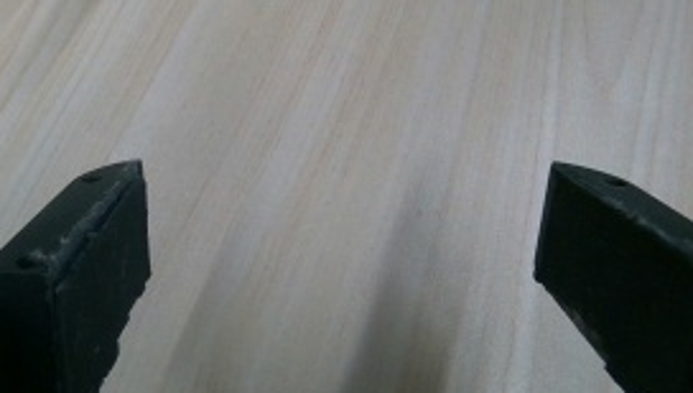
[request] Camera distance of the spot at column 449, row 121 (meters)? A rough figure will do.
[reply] 0.15
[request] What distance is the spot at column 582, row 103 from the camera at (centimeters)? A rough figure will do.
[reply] 16
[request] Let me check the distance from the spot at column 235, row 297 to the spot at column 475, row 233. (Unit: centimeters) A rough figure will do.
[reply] 6
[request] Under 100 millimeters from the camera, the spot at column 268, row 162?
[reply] no
